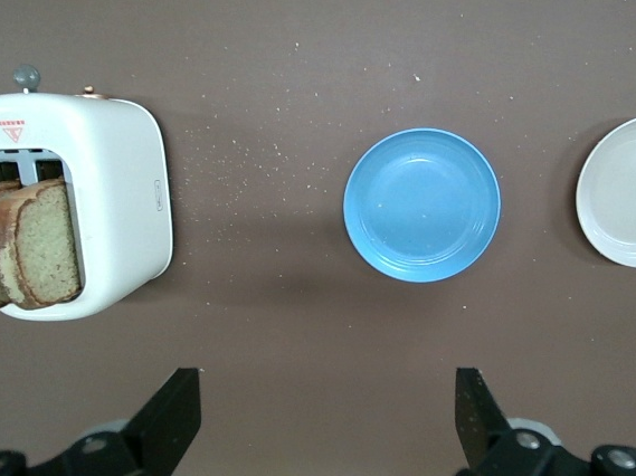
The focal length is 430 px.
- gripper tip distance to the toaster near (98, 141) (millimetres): 366
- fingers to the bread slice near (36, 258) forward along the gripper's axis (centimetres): 20.1
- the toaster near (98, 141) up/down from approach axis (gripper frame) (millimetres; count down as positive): -108
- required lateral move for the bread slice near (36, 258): left
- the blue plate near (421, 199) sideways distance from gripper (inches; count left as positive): -3.7
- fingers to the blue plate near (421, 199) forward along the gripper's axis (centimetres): 40.4
